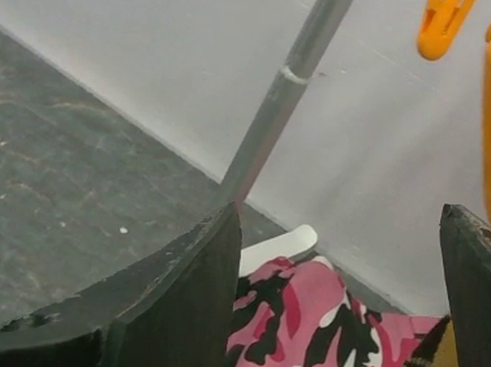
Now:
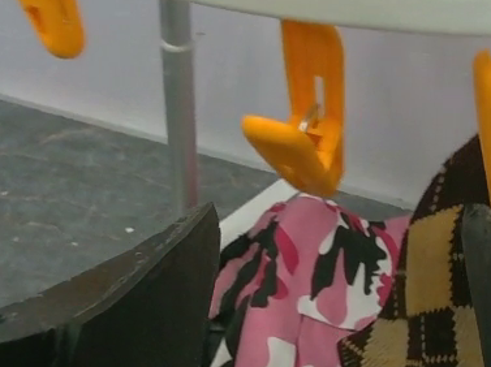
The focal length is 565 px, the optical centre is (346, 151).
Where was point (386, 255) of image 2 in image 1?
[378, 349]
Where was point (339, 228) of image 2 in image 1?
[342, 305]
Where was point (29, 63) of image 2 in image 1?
[70, 23]
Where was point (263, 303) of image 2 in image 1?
[260, 360]
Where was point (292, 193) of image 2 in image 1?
[303, 249]
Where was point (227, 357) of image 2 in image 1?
out of view
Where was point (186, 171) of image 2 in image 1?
[236, 197]
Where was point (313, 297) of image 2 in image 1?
out of view
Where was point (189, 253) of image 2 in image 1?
on the gripper
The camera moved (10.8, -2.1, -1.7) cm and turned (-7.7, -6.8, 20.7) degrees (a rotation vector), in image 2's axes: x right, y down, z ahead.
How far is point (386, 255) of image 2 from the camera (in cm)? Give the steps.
Same point in image 1: (378, 349)
Lens distortion: small
Corrected for the turn = (378, 349) rotated by (7.7, 6.8, -20.7) degrees = (496, 236)
Disparity in x = 496 - 386 = 110 px
Pixels from centre = 496 - 346 = 150 px
Depth = (focal length * move right - pixels from centre * move ahead) / disparity = (565 * 10.8 - 150 * (-1.7)) / 110 = (6102 - (-255)) / 110 = 6357 / 110 = 57.8 cm
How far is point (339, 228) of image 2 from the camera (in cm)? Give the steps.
Same point in image 1: (342, 305)
Lens distortion: small
Corrected for the turn = (342, 305) rotated by (7.7, 6.8, -20.7) degrees = (448, 208)
Disparity in x = 448 - 339 = 109 px
Pixels from centre = 448 - 346 = 102 px
Depth = (focal length * move right - pixels from centre * move ahead) / disparity = (565 * 10.8 - 102 * (-1.7)) / 109 = (6102 - (-173.4)) / 109 = 6275.4 / 109 = 57.6 cm
